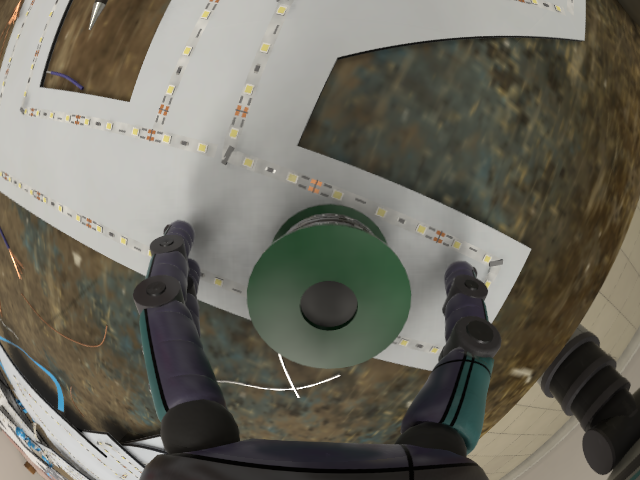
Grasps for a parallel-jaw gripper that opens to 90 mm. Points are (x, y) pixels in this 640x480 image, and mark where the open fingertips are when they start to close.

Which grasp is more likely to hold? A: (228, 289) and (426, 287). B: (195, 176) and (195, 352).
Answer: A

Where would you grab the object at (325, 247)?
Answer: [[235, 266], [418, 265]]

